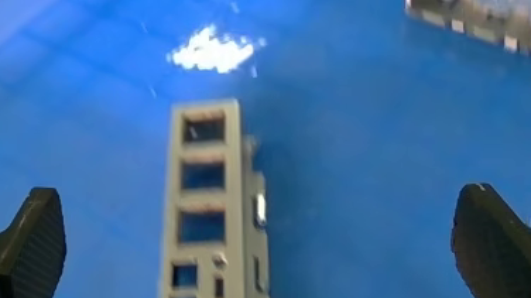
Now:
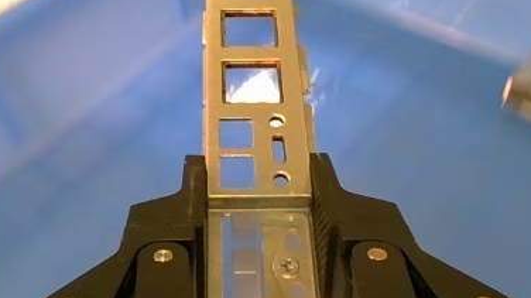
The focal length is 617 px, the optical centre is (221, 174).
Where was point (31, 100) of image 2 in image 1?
out of view
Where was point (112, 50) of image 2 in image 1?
out of view
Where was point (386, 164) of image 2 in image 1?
[287, 83]
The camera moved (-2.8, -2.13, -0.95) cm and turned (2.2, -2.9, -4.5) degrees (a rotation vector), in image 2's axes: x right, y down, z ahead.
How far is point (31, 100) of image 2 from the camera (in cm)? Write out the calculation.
Same point in image 1: out of view, so can't triangulate
Estimated depth ≈ 28.4 cm
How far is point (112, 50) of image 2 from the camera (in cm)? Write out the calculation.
Same point in image 1: out of view, so can't triangulate
Estimated depth ≈ 30.6 cm
